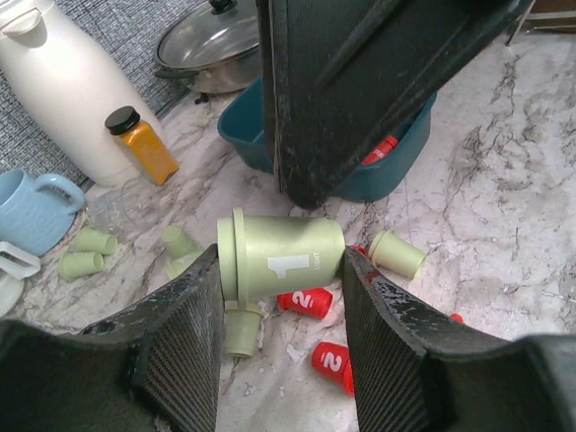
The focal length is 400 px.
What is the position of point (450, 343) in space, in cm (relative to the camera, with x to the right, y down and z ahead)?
(2.7, 2.1, 6.5)

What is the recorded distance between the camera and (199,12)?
716mm

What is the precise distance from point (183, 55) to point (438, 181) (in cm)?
51.7

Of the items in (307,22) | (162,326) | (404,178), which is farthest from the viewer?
(404,178)

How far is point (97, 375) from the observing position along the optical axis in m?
0.050

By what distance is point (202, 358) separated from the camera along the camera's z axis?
10.0cm

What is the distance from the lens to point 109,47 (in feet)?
2.128

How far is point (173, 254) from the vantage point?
42.8 centimetres

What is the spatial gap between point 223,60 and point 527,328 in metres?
0.492

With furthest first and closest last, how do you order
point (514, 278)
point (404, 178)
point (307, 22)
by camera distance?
point (404, 178) → point (514, 278) → point (307, 22)

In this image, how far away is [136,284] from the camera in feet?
1.487

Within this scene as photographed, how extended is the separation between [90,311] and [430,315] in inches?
17.84

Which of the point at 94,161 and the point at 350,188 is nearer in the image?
the point at 350,188

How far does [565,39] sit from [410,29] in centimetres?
52.5

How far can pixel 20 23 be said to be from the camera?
0.417 metres

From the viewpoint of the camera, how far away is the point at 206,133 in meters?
0.604

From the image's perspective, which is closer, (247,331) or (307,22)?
(307,22)

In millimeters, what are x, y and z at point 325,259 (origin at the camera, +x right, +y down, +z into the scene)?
(13, 15, 137)

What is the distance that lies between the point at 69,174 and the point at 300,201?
2.132 feet

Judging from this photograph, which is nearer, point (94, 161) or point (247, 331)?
point (247, 331)

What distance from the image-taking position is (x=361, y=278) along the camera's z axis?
109 millimetres

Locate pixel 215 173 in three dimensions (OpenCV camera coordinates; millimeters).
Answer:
(-97, -57, 535)

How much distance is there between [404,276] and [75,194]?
427 millimetres
